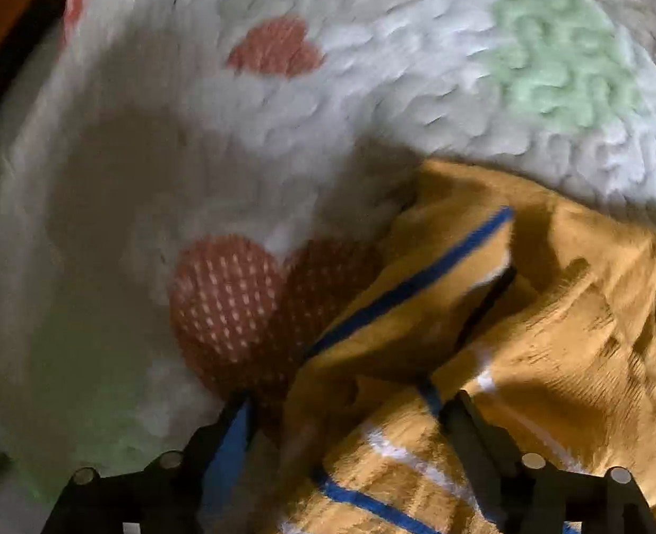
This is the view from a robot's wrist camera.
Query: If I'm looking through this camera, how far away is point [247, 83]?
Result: Around 0.124 meters.
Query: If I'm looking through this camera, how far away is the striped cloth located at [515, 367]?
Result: Around 0.090 meters.
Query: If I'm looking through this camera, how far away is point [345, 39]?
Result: Around 0.120 meters.
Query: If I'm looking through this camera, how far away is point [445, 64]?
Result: Around 0.117 meters.
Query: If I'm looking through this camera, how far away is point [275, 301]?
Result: Around 0.119 meters.
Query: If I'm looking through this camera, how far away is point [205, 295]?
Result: Around 0.120 meters.
